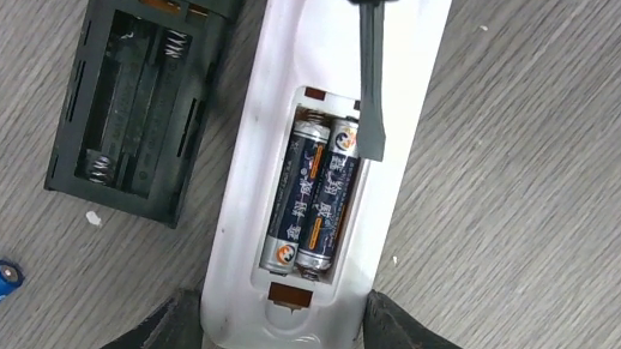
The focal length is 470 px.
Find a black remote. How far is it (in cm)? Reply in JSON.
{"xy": [143, 86], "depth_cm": 13.1}
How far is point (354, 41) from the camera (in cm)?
12.3
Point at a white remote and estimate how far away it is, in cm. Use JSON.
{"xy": [323, 100], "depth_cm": 12.6}
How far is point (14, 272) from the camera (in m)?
0.144
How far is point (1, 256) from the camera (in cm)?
14.6
